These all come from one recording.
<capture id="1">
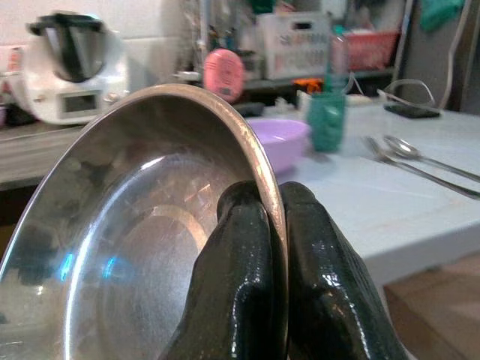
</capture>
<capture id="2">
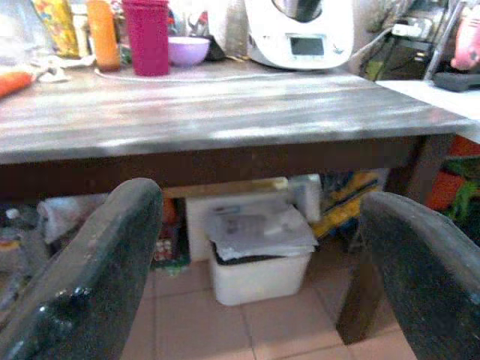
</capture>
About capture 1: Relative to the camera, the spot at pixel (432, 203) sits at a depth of 344 millimeters.
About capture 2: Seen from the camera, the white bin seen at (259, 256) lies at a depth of 885 millimeters.
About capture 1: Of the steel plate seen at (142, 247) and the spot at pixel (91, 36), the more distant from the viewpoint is the spot at pixel (91, 36).
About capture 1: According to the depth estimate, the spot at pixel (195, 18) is 968 millimeters from the camera.
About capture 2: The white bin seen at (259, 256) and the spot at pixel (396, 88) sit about 572 millimeters from each other.
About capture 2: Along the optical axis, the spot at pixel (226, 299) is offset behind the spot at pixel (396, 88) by 231 millimeters.
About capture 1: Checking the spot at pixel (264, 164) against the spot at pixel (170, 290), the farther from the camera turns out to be the spot at pixel (170, 290).
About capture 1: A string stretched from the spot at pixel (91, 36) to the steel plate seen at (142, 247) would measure 929 millimeters.
